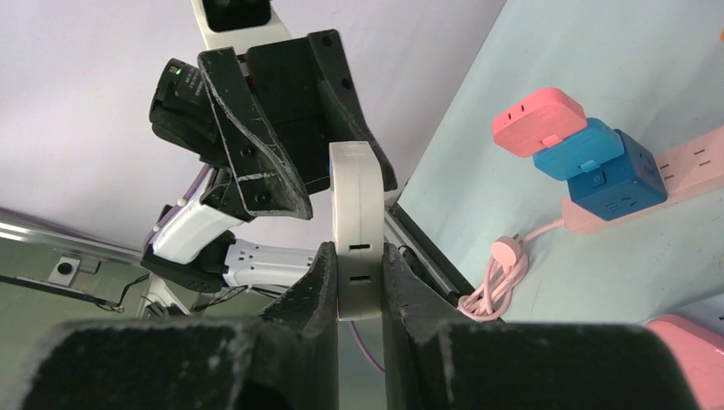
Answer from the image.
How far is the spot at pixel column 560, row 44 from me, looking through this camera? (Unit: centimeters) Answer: Approximately 55.9 cm.
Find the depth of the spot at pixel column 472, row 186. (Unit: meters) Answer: Approximately 0.633 m.
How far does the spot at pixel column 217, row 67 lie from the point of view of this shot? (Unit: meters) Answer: Approximately 0.212 m.
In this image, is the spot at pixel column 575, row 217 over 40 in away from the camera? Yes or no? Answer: No.
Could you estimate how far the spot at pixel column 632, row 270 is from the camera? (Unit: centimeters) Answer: Approximately 37.1 cm.
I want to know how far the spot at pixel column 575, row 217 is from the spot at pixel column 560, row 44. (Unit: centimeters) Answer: Approximately 30.3 cm.
